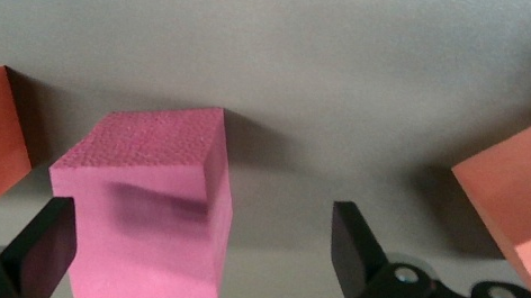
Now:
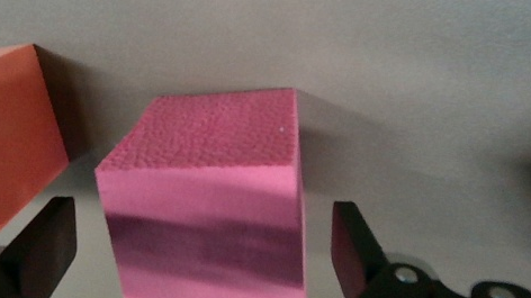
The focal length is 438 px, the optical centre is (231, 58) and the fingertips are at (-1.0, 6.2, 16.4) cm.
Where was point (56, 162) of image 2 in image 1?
[20, 165]
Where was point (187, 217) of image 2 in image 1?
[121, 206]
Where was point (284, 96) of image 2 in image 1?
[211, 113]
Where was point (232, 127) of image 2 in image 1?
[164, 137]
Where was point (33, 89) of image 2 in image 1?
[3, 103]
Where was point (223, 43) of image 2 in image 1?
[166, 68]
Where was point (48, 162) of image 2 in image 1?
[13, 165]
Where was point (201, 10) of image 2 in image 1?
[149, 40]
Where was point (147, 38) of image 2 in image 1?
[102, 63]
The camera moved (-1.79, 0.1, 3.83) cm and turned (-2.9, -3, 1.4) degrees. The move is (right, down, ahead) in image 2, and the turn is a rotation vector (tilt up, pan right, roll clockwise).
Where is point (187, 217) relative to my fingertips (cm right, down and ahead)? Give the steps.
In image 1: (121, 206)
Lens distortion: small
With the camera's turn undone = (121, 206) rotated by (2.9, 3, -1.4) degrees = (150, 182)
Disparity in x = 150 - 187 = -37 px
Pixels from centre = 150 - 231 = -81 px
Depth = (focal length · move right - pixels from centre · move ahead) / disparity = (438 · (-1.79) - (-81) · 3.83) / (-37) = (-784.02 - (-310.23)) / (-37) = -473.79 / (-37) = 12.8 cm
Right of the camera = (x - centre x) · depth / focal length = (187 - 231) · 12.8 / 438 = -1.3 cm
Down from the camera = (y - centre y) · depth / focal length = (217 - 58) · 12.8 / 438 = 4.6 cm
Offset = (right, down, depth) - fingertips = (-1.3, 4.6, 12.8) - (-1.0, 6.2, 16.4) = (-0.3, -1.6, -3.6) cm
Between the fingers? no
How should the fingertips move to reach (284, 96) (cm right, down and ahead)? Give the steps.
In image 1: (211, 113)
Lens distortion: small
With the camera's turn undone = (211, 113) rotated by (2.9, 3, -1.4) degrees = (235, 91)
Disparity in x = 235 - 284 = -49 px
Pixels from centre = 235 - 231 = 4 px
Depth = (focal length · move right - pixels from centre · move ahead) / disparity = (438 · (-1.79) - 4 · 3.83) / (-49) = (-784.02 - 15.32) / (-49) = -799.34 / (-49) = 16.3 cm
Right of the camera = (x - centre x) · depth / focal length = (284 - 231) · 16.3 / 438 = 2.0 cm
Down from the camera = (y - centre y) · depth / focal length = (96 - 58) · 16.3 / 438 = 1.4 cm
Offset = (right, down, depth) - fingertips = (2.0, 1.4, 16.3) - (-1.0, 6.2, 16.4) = (3.0, -4.8, -0.1) cm
Between the fingers? no
